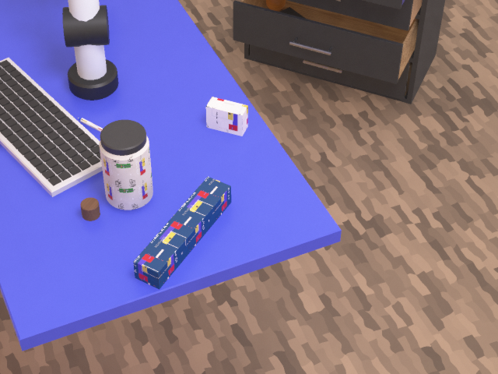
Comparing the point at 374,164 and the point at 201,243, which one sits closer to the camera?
the point at 201,243

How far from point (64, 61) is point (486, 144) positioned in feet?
5.205

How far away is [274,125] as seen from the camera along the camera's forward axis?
10.132 ft

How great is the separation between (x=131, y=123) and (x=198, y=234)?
202mm

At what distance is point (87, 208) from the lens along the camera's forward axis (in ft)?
5.120

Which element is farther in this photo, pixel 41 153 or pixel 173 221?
pixel 41 153

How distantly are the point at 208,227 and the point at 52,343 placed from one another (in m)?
1.077

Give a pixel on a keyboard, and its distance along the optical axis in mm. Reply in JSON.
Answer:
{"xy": [43, 133], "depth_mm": 1705}

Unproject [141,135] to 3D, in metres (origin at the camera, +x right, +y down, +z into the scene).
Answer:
(-0.166, -0.080, 1.523)

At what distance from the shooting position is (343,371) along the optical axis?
7.996ft

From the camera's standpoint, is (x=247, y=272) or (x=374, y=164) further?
(x=374, y=164)

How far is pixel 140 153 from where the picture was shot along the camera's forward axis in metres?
1.520

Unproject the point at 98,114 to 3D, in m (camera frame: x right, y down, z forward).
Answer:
(-0.268, -0.128, 1.762)

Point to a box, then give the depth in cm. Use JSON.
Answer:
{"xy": [182, 233], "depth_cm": 150.8}

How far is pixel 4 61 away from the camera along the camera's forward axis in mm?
1841

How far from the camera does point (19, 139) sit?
1.691m

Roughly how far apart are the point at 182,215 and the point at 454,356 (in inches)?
46.56

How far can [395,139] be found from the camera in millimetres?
3046

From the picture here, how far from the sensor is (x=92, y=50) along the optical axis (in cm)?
173.4
